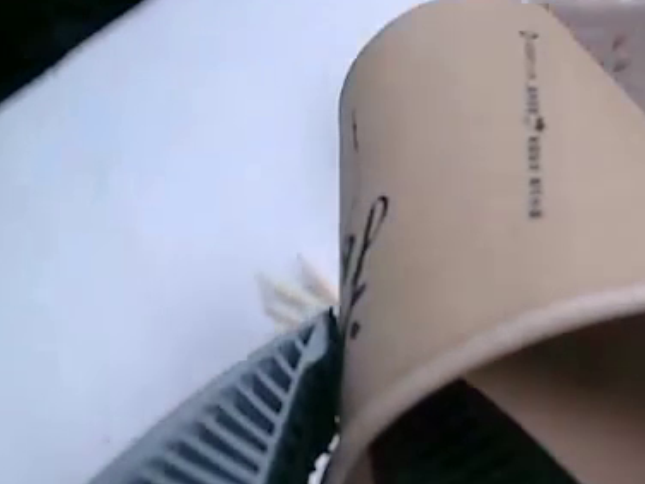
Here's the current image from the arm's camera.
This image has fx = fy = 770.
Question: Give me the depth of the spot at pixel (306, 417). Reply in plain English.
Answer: The picture puts the spot at pixel (306, 417) at a depth of 112 millimetres.

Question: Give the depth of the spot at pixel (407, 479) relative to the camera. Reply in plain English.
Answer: The camera sees the spot at pixel (407, 479) at a depth of 101 millimetres.

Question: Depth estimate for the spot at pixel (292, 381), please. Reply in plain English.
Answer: The spot at pixel (292, 381) is at a depth of 115 millimetres.

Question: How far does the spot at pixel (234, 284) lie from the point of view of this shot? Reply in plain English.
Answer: The spot at pixel (234, 284) lies at roughly 408 millimetres from the camera.

